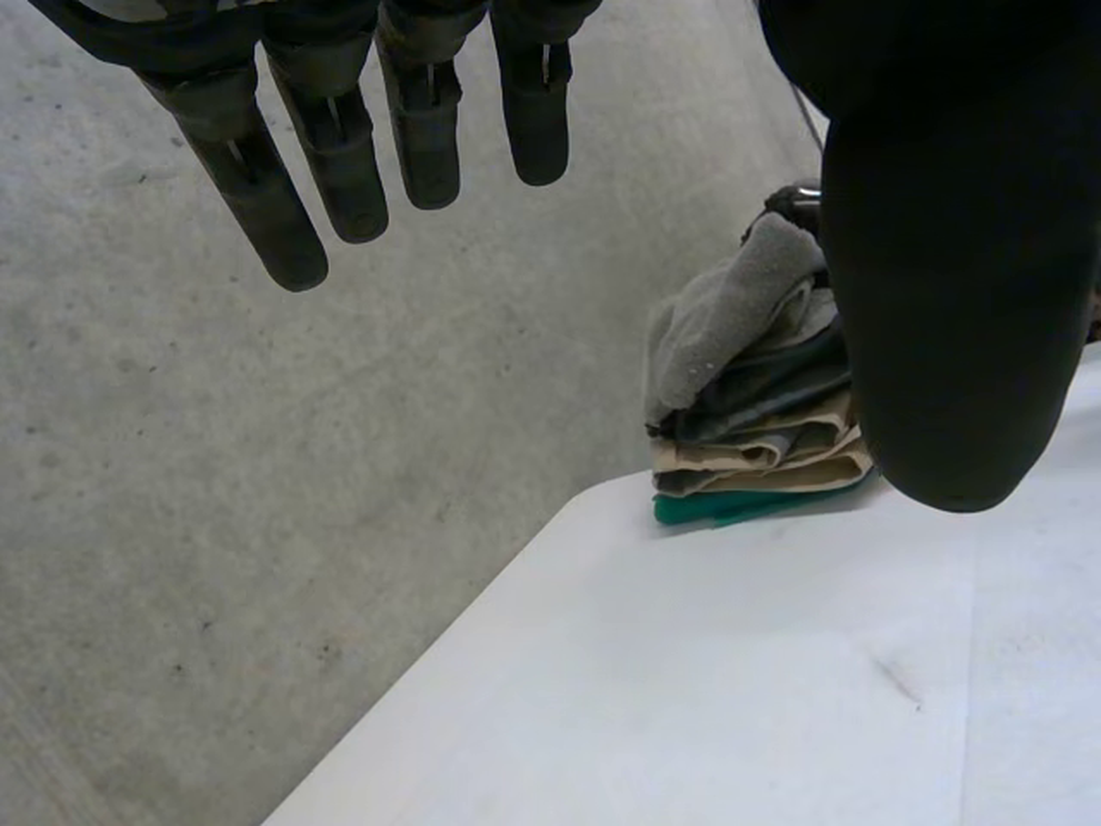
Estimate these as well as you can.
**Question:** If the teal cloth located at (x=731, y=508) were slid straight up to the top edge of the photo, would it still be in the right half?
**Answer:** yes

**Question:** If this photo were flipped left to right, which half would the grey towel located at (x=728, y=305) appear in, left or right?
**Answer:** left

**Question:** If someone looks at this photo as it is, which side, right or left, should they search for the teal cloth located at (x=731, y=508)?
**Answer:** right

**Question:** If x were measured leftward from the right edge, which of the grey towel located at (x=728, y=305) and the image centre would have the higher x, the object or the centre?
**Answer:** the centre

